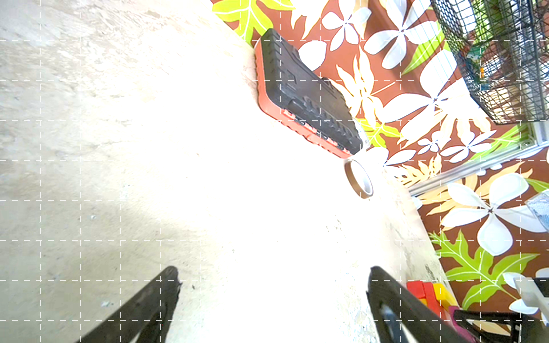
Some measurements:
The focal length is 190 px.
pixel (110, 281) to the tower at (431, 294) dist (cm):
48.9
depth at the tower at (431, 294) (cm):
35.9
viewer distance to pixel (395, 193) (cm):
64.8
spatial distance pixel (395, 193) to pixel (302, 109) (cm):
51.5
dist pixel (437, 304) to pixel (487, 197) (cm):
57.3
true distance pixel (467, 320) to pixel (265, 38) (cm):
58.6
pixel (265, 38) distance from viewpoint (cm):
38.3
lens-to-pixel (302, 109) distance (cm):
32.5
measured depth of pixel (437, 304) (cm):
34.6
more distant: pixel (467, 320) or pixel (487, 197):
pixel (487, 197)
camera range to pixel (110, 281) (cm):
12.4
